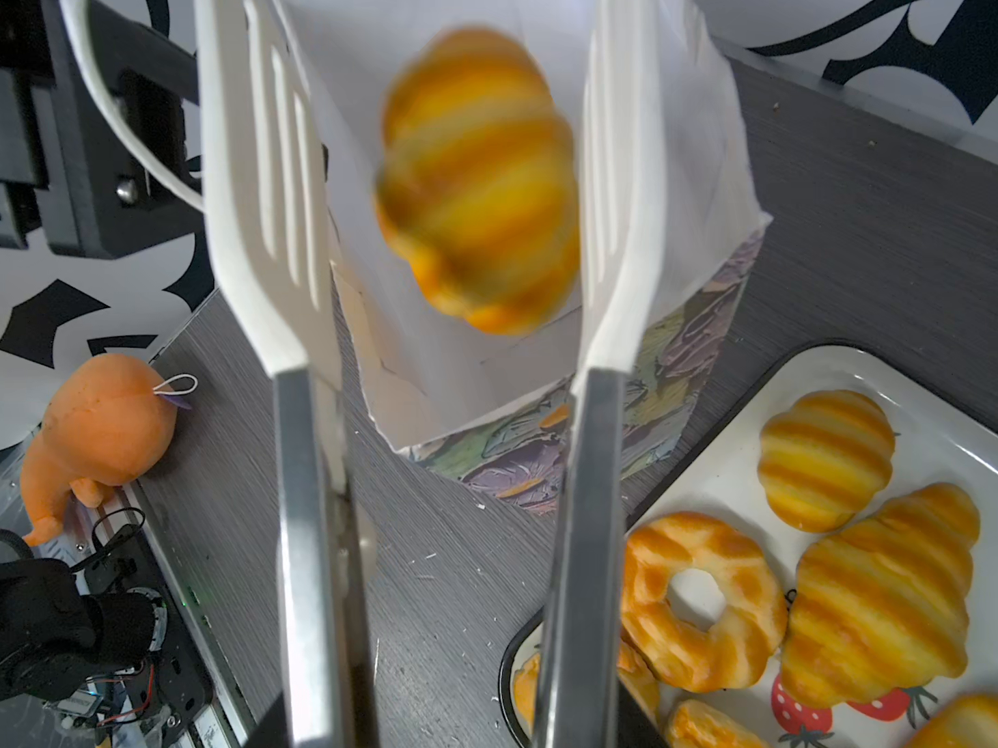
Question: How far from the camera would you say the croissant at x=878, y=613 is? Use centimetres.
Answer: 25.4cm

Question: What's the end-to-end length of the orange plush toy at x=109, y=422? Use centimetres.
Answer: 19.4cm

